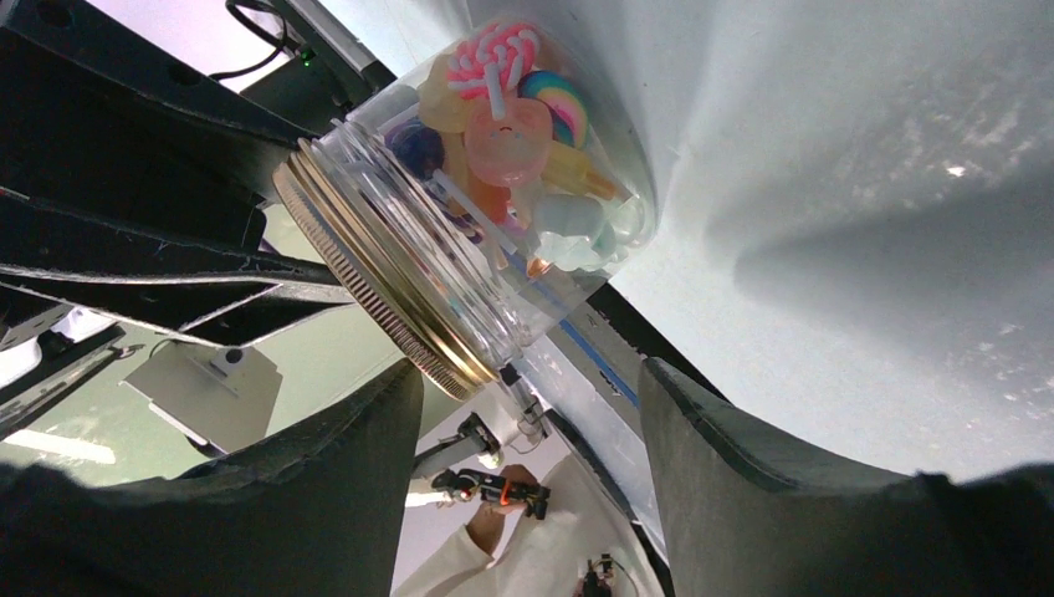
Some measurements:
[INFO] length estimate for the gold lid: 6.8 cm.
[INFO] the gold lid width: 1.6 cm.
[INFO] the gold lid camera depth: 11.0 cm.
